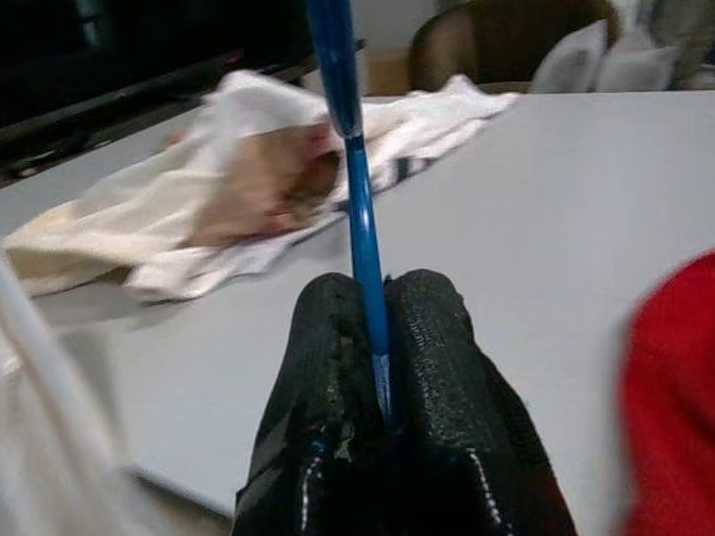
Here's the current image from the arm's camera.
- what is distance of the surface at (74, 268) to the camera
Reply in plain English.
- Roughly 37.8 cm.
- The surface at (411, 388) is less than 10 cm from camera, true?
- Yes
- Measure the straight-line distance from the surface at (226, 112) to the surface at (666, 339). Reply in plain English.
- Straight line: 33.3 cm.
- Tell me how far it is between the surface at (411, 388) and the surface at (182, 306). Reply in plain English.
- Around 30.8 cm, point to point.
- Depth to the surface at (182, 306), please. Reply in plain English.
- The depth is 34.5 cm.
